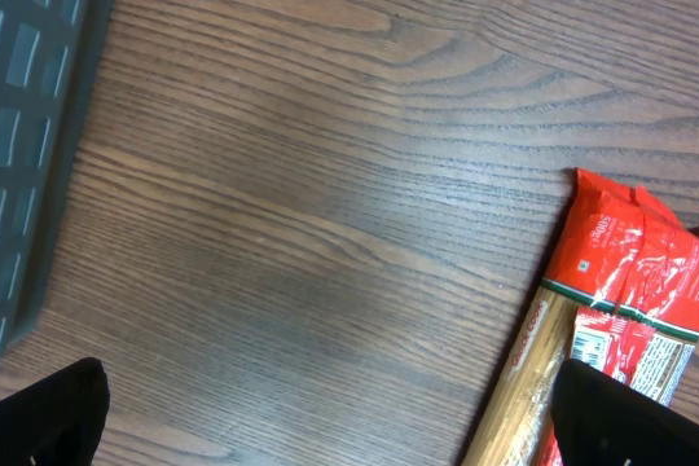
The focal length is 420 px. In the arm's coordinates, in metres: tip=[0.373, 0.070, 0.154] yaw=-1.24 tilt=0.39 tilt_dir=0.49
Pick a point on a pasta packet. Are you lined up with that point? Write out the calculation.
Pasta packet: at (615, 350)
Where the gripper would land: (339, 270)
Error right in the image ≈ 0.140 m
Error up in the image ≈ -0.030 m
Image right, in the arm's axes = (cos(yaw), sin(yaw)) = (cos(-1.24), sin(-1.24)) = (0.325, -0.946)
Image up, in the arm's axes = (-sin(yaw), cos(yaw)) = (0.946, 0.325)
Move = error right × image right + error up × image up = 0.140 × (0.325, -0.946) + (-0.030) × (0.946, 0.325) = (0.017, -0.142) m
Target = tip + move = (0.373, 0.070) + (0.017, -0.142) = (0.390, -0.072) m
Distance to move = √(0.017² + (-0.142)²) = 0.143 m
Lined up (within 0.02 m)? 0.143 ≥ 0.02, so no
